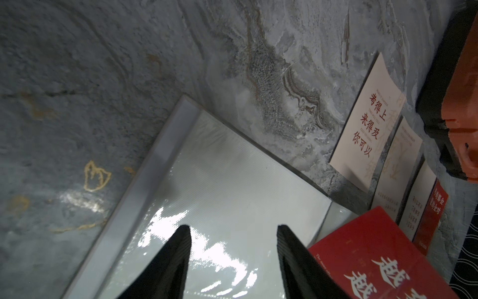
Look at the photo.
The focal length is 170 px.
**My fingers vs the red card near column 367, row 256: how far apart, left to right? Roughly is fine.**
Right: 13 cm

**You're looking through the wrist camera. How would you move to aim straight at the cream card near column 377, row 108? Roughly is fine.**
Right: 19 cm, up: 2 cm

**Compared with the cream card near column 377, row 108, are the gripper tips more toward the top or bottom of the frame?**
Bottom

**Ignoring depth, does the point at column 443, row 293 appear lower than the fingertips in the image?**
Yes

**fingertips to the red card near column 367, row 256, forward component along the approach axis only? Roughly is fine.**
Approximately 4 cm

